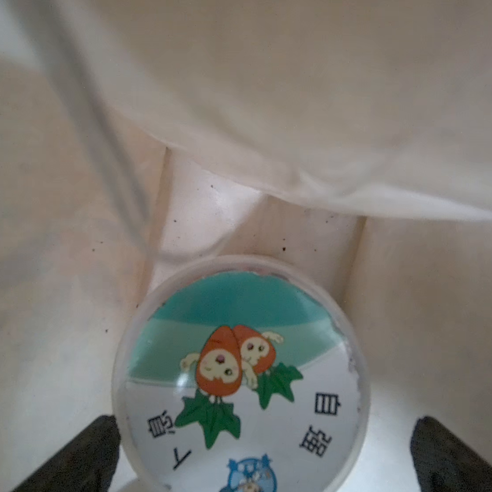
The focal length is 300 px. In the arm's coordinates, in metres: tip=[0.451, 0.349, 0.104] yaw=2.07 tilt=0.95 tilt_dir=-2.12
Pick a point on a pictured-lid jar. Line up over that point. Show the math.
Pictured-lid jar: at (242, 387)
Spot straight below the gripper: (264, 428)
Error right in the picture ≈ -0.005 m
Error up in the picture ≈ 0.010 m
Picture right, in the arm's axes = (cos(yaw), sin(yaw)) = (cos(2.07), sin(2.07)) = (-0.479, 0.878)
Picture up, in the arm's axes = (-sin(yaw), cos(yaw)) = (-0.878, -0.479)
Move = error right · picture right + error up · picture up = -0.005 · (-0.479, 0.878) + 0.010 · (-0.878, -0.479) = (-0.006, -0.009) m
Target = tip + move = (0.451, 0.349) + (-0.006, -0.009) = (0.445, 0.340) m
Length of the move = √((-0.006)² + (-0.009)²) = 0.011 m
Lined up to begin with (within 0.02 m)? 0.011 < 0.02, so yes
